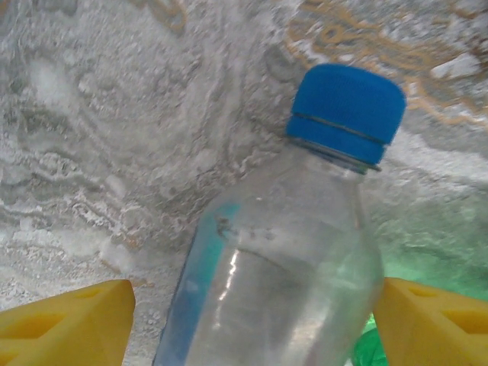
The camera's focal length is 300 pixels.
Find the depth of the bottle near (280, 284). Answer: Around 7.8 centimetres
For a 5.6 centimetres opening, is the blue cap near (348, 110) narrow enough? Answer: Yes
